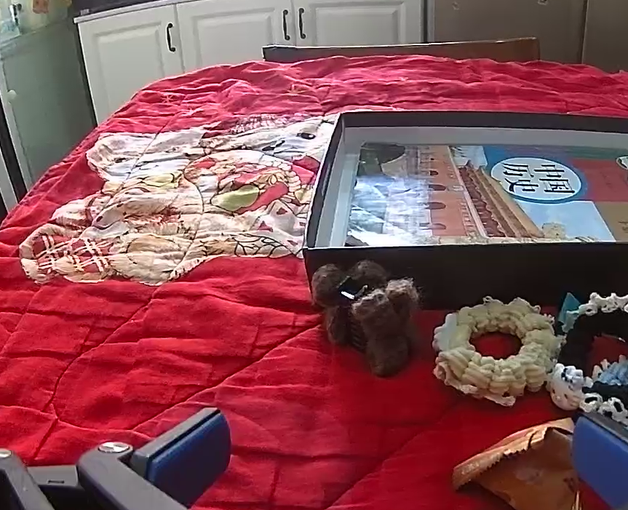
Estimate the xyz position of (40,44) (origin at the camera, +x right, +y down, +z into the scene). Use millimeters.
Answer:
(-1145, -851, 1894)

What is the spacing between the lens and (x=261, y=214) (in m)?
0.390

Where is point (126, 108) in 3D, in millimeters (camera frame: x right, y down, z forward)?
(-247, -189, 658)

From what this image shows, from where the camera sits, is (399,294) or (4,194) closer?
(399,294)

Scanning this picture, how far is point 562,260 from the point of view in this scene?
0.855 ft

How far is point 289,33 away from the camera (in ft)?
5.988

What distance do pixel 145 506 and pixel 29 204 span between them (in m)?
0.461

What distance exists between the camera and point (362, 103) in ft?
1.930

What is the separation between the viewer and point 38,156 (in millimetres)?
2002

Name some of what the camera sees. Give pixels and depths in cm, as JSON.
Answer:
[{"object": "black box", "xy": [551, 265], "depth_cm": 26.3}, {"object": "red quilt", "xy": [121, 375], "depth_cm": 27.6}, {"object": "book", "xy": [522, 193], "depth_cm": 37.7}]

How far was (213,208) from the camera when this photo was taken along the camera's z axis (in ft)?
1.361

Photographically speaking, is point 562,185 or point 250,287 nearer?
point 250,287

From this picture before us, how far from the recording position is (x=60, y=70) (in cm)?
202.8

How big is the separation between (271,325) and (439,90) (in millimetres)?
413

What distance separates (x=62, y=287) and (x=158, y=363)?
0.396 ft

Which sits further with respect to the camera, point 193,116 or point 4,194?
point 4,194

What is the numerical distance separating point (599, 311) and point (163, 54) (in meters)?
2.012

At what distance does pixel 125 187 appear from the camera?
46.0 centimetres
